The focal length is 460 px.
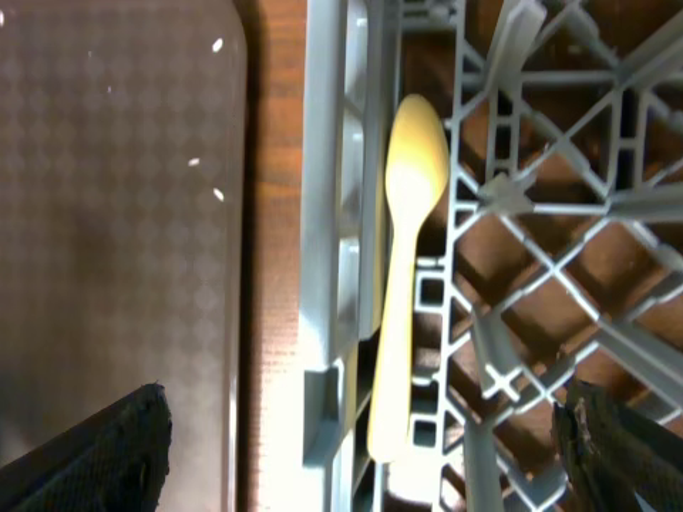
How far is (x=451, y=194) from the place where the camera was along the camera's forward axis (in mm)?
201

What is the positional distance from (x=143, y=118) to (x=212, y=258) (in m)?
0.08

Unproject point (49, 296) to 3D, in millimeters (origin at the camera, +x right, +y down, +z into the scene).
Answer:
(-170, 24, 273)

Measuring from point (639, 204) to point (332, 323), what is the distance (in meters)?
0.12

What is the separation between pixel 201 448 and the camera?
0.845ft

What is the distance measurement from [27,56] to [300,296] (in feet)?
0.80

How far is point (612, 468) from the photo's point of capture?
78 millimetres

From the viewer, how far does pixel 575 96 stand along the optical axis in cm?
19.6

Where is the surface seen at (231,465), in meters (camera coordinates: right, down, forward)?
(-0.059, 0.113, 0.250)

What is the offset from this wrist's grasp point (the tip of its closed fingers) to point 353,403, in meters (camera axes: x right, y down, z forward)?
(0.002, 0.020, 0.076)

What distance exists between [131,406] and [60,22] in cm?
25.8

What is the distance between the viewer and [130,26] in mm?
246

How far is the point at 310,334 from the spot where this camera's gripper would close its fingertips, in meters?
0.04

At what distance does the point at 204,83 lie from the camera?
0.787 feet

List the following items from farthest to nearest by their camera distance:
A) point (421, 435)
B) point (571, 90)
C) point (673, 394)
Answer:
point (421, 435), point (571, 90), point (673, 394)

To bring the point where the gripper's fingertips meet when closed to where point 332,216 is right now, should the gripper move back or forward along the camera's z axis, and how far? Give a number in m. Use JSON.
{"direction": "forward", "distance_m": 0.037}

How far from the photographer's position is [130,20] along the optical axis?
9.67 inches

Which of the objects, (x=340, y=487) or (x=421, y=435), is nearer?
(x=340, y=487)

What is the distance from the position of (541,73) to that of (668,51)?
5.2cm

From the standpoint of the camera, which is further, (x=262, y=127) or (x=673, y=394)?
(x=262, y=127)

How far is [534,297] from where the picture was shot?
0.21 metres

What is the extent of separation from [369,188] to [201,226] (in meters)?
0.12

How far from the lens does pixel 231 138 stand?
23.9 centimetres

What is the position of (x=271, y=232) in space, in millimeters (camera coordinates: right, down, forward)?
(-36, -12, 240)

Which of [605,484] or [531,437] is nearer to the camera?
[605,484]

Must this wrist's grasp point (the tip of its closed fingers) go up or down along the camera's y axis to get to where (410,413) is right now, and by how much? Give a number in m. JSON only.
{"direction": "down", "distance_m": 0.038}

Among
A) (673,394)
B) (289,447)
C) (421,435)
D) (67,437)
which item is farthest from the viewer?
(289,447)
